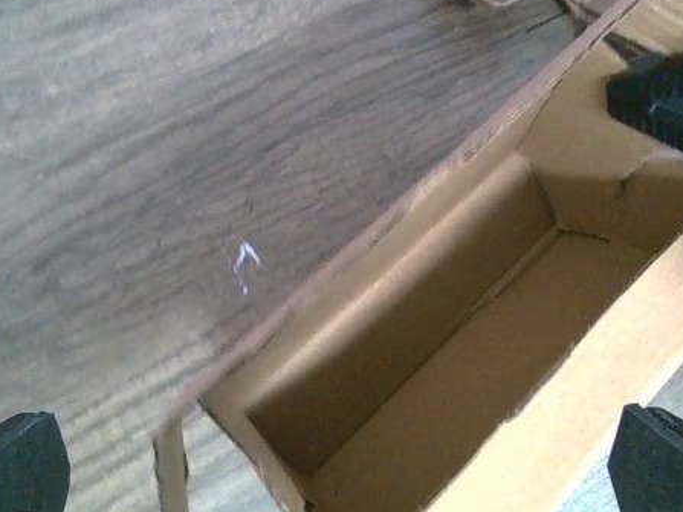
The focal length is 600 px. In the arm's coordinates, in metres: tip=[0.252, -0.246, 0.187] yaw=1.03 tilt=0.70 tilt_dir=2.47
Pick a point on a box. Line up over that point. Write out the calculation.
Box: at (437, 388)
Where the gripper would land: (299, 406)
Gap right in the picture ~ 0.059 m
Gap up in the picture ~ 0.006 m
Picture right, in the arm's axes = (cos(yaw), sin(yaw)) = (cos(1.03), sin(1.03)) = (0.515, 0.857)
Picture up, in the arm's axes = (-sin(yaw), cos(yaw)) = (-0.857, 0.515)
Move = gap right * picture right + gap up * picture up = 0.059 * (0.515, 0.857) + 0.006 * (-0.857, 0.515) = (0.025, 0.054) m
Target = tip + move = (0.252, -0.246) + (0.025, 0.054) = (0.277, -0.192) m
Length of the move = sqrt(0.025**2 + 0.054**2) = 0.060 m
Lined up before the move (within 0.02 m)? 0.060 >= 0.02, so no
